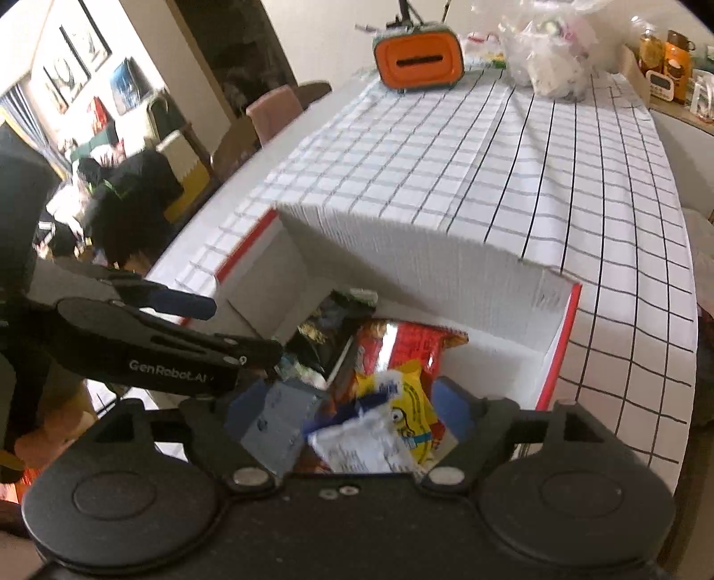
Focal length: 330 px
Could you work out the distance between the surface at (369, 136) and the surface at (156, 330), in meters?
0.550 m
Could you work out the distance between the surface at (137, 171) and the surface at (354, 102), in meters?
1.414 m
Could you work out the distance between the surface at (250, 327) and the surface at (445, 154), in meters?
0.380 m
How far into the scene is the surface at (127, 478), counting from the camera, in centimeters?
4.7 cm
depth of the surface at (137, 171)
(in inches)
56.4 in
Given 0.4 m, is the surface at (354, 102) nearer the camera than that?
No
